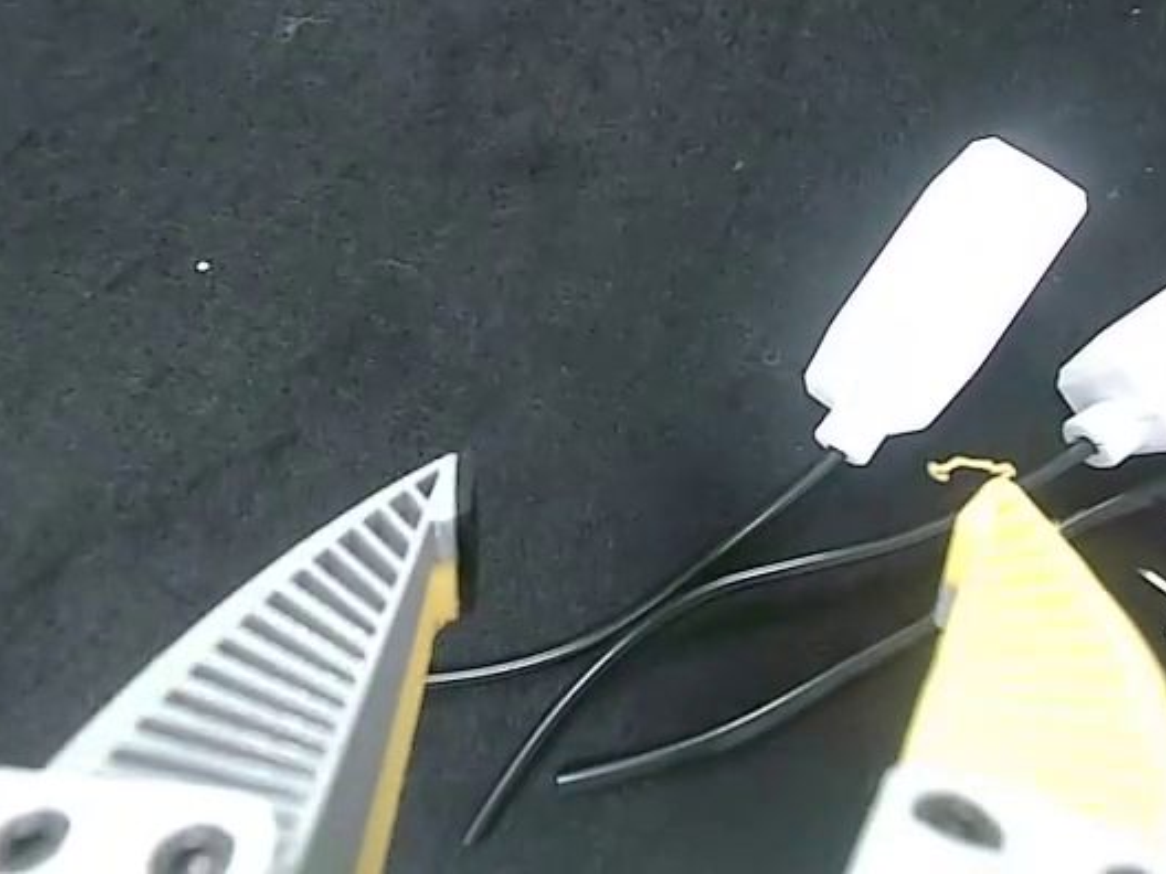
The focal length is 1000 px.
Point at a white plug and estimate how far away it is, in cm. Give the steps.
Position in the image: (990, 224)
Edge pixels: (832, 449), (1034, 159)
Apparent span = sqrt((1034 - 832)^2 + (449 - 159)^2) = 353 px
Actual span: about 5.9 cm
Depth = focal length * actual span / apparent span = 1000 * 5.9 / 353 = 16.7 cm
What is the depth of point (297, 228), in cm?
19.5
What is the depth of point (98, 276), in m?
0.194
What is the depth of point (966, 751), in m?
0.075
